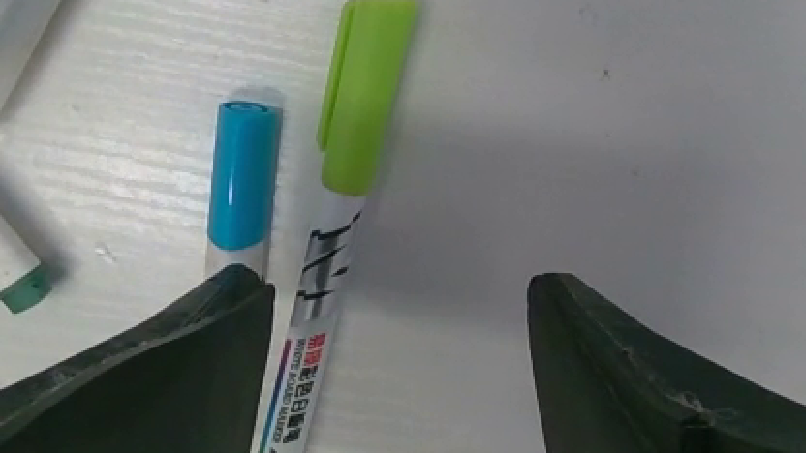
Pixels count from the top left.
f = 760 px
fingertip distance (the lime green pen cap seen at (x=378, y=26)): 5.1 centimeters
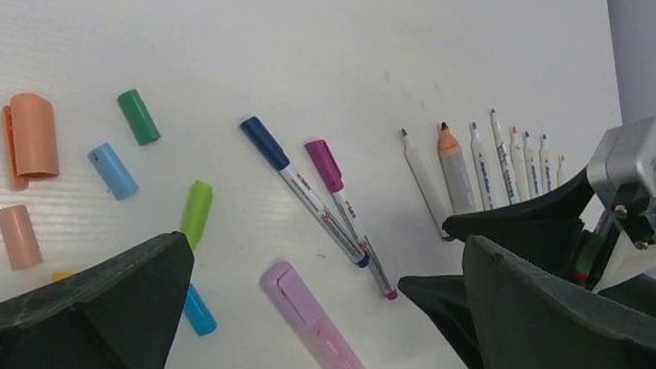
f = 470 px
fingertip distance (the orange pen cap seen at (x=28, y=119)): 16.9 centimeters
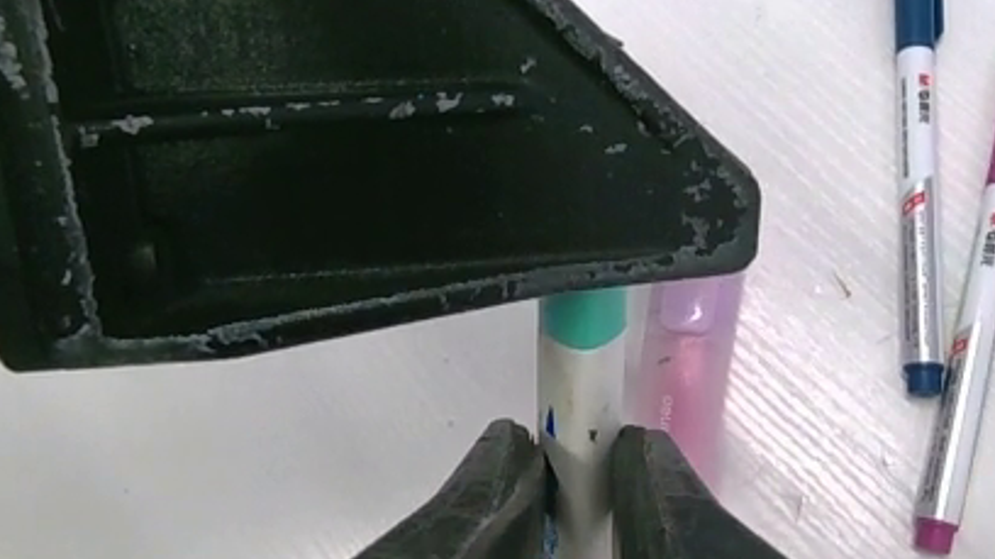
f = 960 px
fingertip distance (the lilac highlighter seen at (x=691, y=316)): 11.0 centimeters
